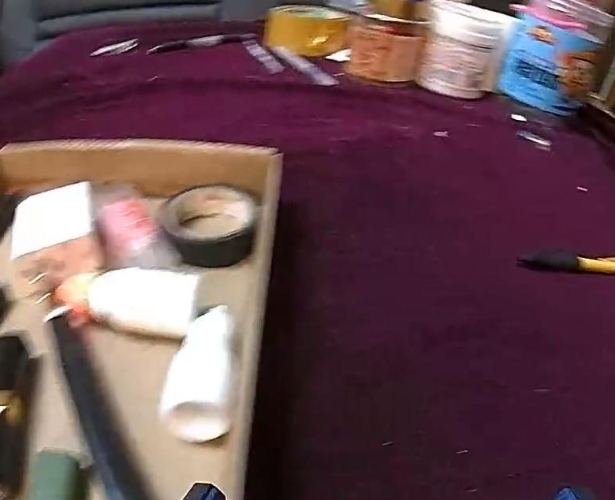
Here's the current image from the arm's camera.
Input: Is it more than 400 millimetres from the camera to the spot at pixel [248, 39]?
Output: yes
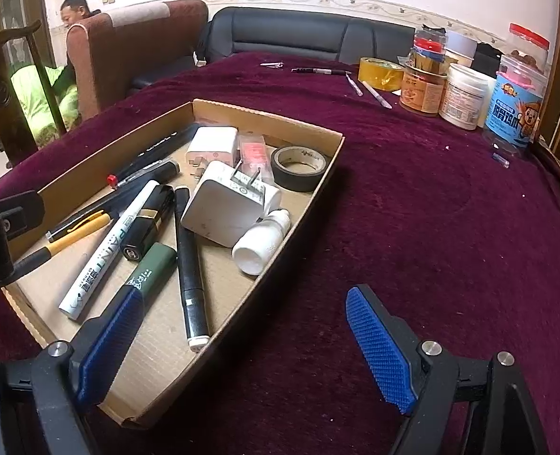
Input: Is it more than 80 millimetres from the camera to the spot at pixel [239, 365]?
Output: yes
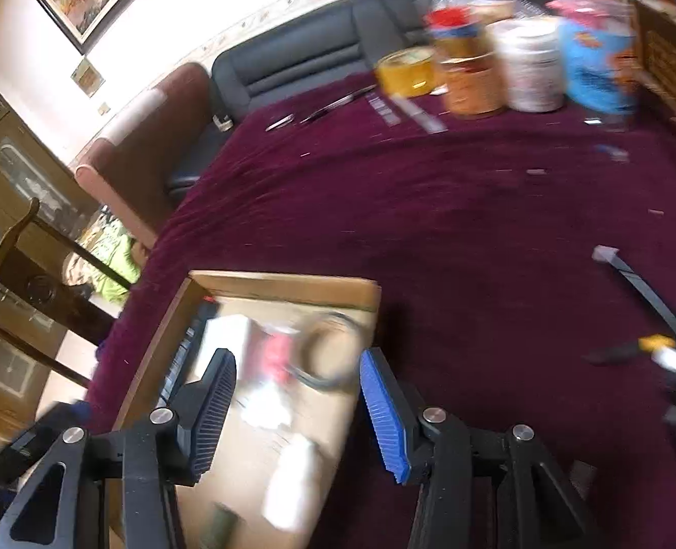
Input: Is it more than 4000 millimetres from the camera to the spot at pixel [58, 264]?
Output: no
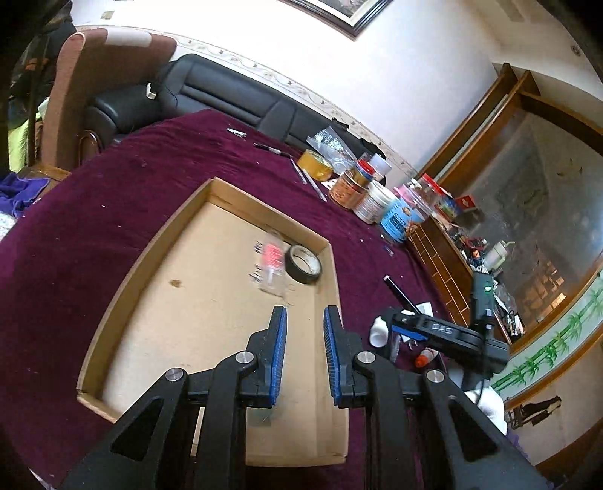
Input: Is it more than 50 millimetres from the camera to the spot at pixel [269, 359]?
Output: yes
